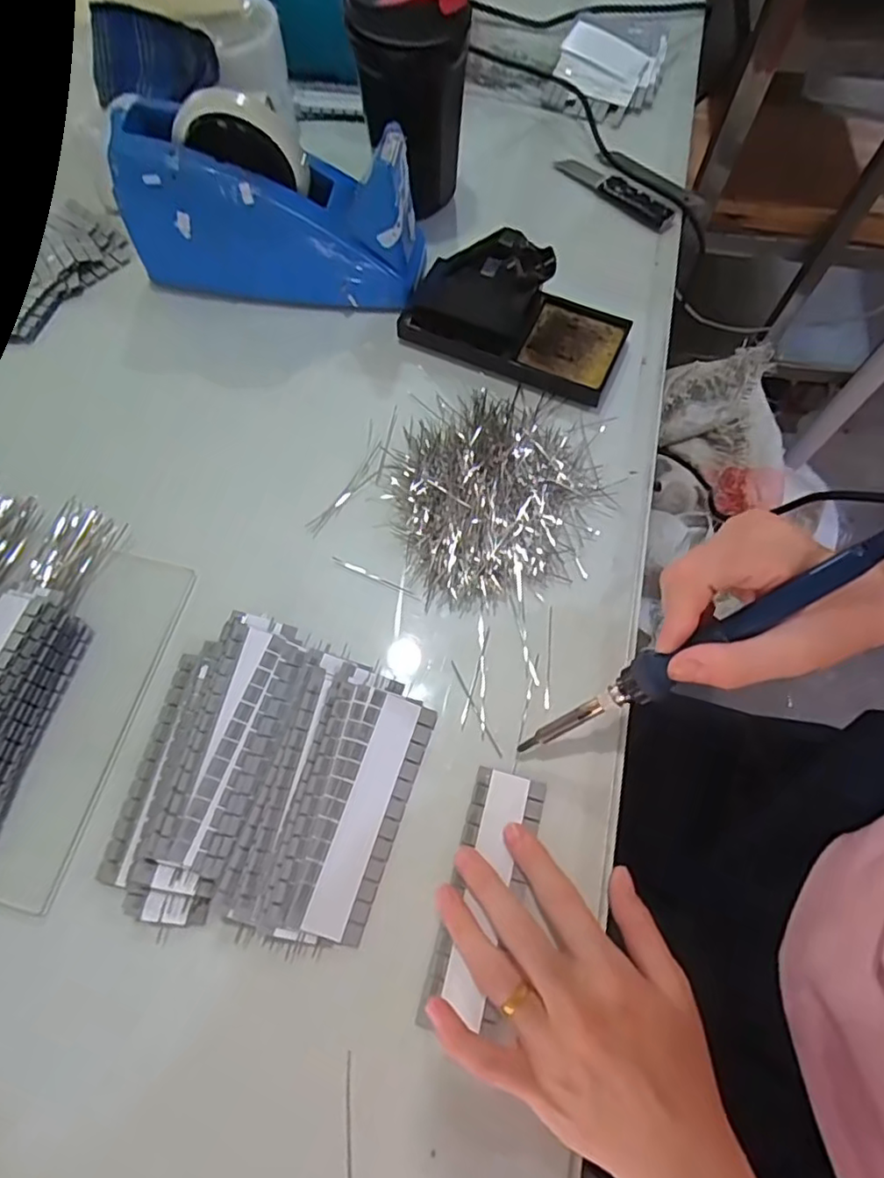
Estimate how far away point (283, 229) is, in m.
0.407
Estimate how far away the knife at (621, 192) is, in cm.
52.3
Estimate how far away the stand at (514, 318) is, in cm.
43.4
